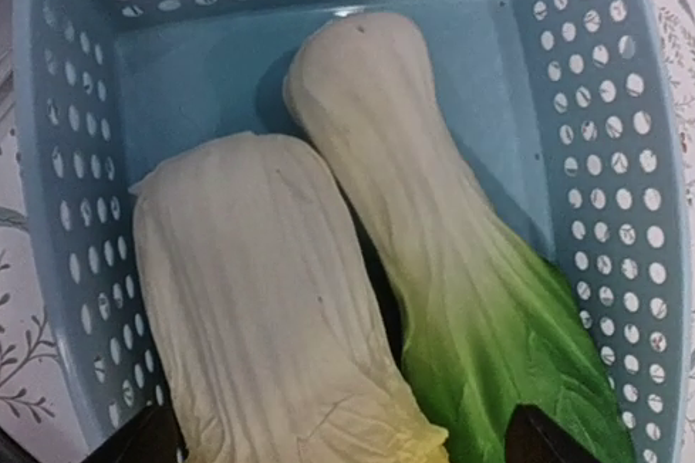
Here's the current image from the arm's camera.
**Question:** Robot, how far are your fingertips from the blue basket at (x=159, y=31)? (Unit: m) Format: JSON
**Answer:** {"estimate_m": 0.172}

